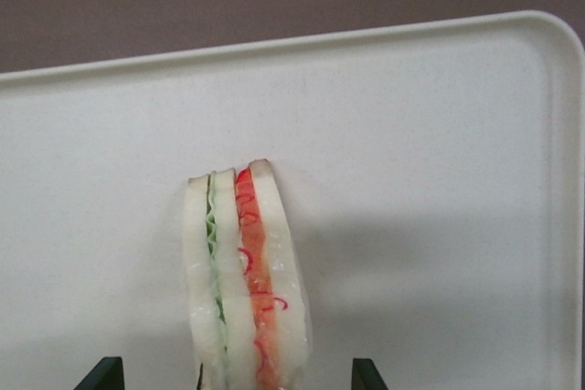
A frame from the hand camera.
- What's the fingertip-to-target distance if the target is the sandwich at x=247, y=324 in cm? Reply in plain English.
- The distance separating the sandwich at x=247, y=324 from the fingertips is 2.0 centimetres.
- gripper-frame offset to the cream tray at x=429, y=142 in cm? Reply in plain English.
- To touch the cream tray at x=429, y=142, the robot must shift its gripper 10.1 centimetres right, 9.5 centimetres up and 7.0 centimetres forward.
